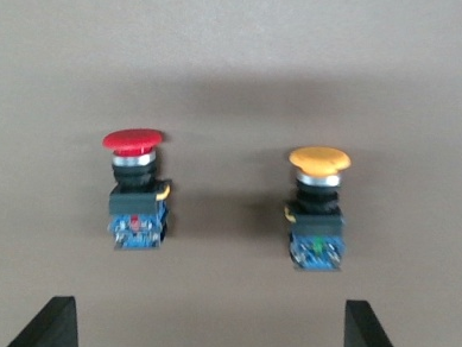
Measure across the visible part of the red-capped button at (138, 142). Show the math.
Actual size ≈ 3.7 cm
Edge pixels: (102, 142), (159, 142)
Apparent size = 159 - 102 = 57 px
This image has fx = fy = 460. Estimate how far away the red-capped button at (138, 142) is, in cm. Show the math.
Depth = focal length · actual size / apparent size = 460 · 3.7 / 57 = 29.9 cm
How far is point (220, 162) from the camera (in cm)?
32.8
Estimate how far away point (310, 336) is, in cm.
35.4
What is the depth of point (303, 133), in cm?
32.2
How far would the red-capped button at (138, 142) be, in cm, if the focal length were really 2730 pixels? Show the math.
Depth = focal length · actual size / apparent size = 2730 · 3.7 / 57 = 177.2 cm
